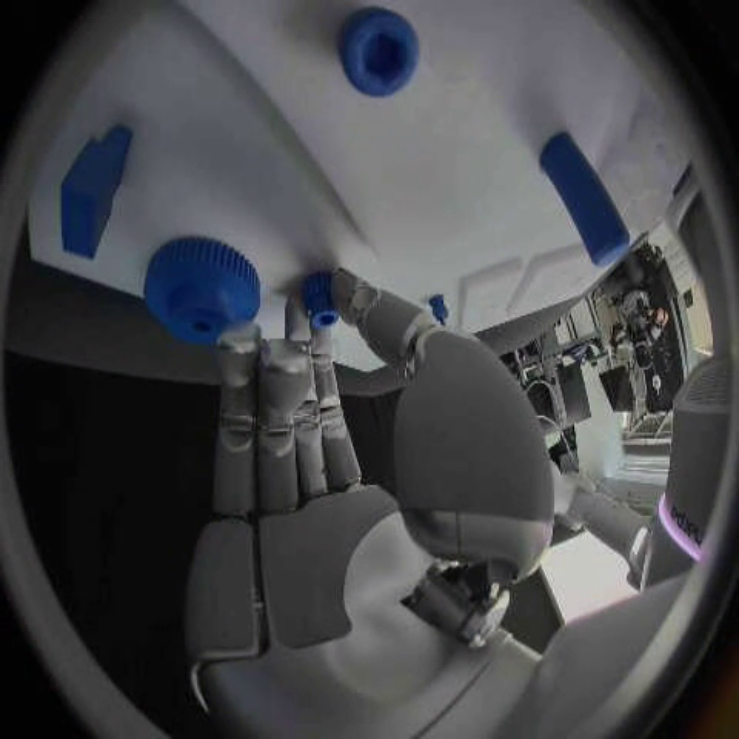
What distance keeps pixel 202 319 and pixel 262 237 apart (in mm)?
42

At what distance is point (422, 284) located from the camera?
14.2cm

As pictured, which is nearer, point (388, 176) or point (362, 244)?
point (388, 176)

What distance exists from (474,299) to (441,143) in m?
0.131

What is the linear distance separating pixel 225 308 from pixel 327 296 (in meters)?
0.052

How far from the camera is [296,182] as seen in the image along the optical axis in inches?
2.40

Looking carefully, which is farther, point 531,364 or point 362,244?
point 531,364

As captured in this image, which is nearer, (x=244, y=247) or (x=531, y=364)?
(x=244, y=247)

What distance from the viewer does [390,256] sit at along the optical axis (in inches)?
3.98

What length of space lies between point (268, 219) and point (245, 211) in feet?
0.033

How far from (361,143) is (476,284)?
0.409ft

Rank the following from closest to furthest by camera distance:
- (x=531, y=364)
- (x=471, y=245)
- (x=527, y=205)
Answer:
(x=527, y=205) → (x=471, y=245) → (x=531, y=364)

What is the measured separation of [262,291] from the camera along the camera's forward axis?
0.360 feet

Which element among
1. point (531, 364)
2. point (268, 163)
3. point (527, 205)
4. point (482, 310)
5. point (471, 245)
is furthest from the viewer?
point (531, 364)

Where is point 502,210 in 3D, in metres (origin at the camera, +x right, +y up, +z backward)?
(0.072, 0.066, -0.081)

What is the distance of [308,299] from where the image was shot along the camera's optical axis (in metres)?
0.107

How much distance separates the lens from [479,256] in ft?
0.389

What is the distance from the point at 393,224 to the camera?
0.082 m

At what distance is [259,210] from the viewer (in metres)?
0.066

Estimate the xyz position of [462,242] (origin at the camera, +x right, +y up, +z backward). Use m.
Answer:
(0.057, 0.059, -0.104)

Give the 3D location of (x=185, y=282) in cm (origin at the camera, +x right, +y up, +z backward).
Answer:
(-7.7, 3.0, -6.7)

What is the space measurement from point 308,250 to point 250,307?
0.125 ft

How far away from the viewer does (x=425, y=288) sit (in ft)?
0.487
